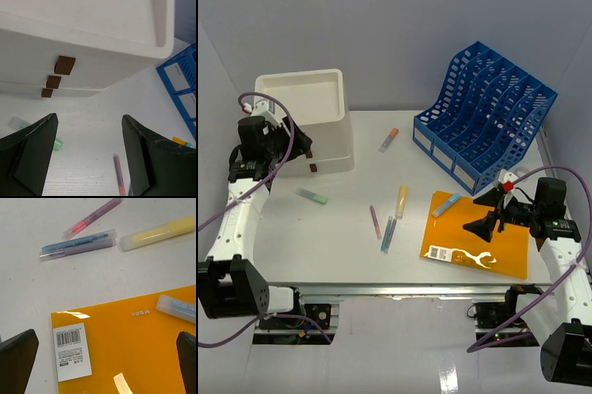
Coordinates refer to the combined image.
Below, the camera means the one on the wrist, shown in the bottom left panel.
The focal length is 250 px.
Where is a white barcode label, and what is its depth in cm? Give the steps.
Location: (72, 352)
Opposite edges: (67, 326), (75, 378)
Size in pixels = √((75 − 67)² + (378 − 326)²) = 53 px
True size ≈ 6.9 cm
Depth = focal length × true size ÷ size in pixels = 250 × 6.9 ÷ 53 = 32.5 cm
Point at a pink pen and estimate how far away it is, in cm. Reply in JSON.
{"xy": [93, 216], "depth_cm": 41.3}
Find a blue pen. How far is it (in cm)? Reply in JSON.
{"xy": [79, 242], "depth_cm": 39.1}
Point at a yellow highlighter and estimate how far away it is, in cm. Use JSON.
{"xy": [158, 233], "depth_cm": 37.7}
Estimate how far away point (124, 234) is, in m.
0.40
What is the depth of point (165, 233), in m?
0.38
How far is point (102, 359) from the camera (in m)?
0.31
